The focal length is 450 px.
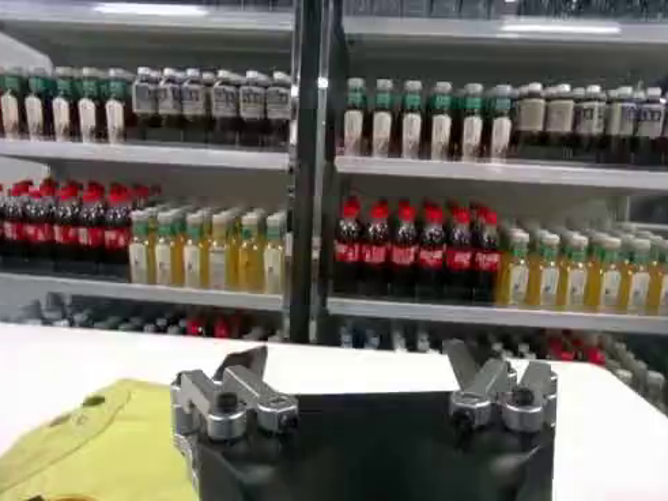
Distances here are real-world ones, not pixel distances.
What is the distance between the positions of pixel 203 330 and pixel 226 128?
1.776ft

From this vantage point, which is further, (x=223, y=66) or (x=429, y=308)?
(x=223, y=66)

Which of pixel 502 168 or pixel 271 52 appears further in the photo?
pixel 271 52

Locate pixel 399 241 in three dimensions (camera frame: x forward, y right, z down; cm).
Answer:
(113.5, 16.6, -2.2)

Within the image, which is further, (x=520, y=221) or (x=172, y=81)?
(x=520, y=221)

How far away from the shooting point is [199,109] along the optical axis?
1182 mm

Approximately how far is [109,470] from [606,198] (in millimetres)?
1495

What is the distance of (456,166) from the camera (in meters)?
1.091

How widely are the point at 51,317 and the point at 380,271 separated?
0.963 m

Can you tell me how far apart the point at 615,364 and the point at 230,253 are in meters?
1.043

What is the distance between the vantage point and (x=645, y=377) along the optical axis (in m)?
1.112

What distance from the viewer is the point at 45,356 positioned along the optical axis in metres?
0.579

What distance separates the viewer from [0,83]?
3.994ft

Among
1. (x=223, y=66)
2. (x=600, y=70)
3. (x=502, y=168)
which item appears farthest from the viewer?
(x=223, y=66)

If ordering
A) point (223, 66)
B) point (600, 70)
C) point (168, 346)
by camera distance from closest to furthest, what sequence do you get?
point (168, 346)
point (600, 70)
point (223, 66)

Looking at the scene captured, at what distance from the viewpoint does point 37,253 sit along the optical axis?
1.245 meters

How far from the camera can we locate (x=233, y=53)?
137.5 centimetres

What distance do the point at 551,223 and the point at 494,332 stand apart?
36.1 centimetres

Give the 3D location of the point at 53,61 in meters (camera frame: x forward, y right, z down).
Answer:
(1.530, -0.931, -0.625)

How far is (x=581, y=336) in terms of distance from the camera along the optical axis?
1.236 meters

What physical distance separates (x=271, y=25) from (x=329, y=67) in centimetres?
24.4

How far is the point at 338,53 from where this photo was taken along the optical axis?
3.513 ft

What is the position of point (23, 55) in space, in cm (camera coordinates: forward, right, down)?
(177.4, -119.2, -74.9)
